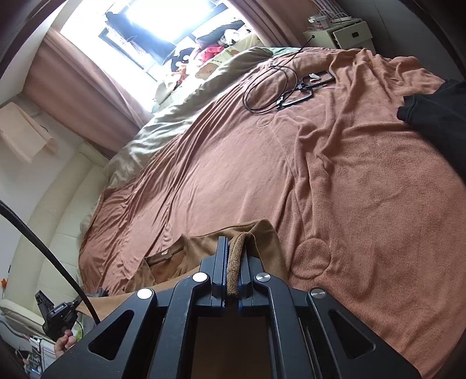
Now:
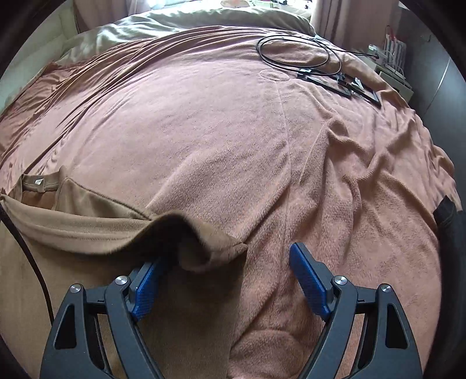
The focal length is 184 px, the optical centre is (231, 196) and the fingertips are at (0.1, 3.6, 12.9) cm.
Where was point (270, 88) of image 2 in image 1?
[267, 132]
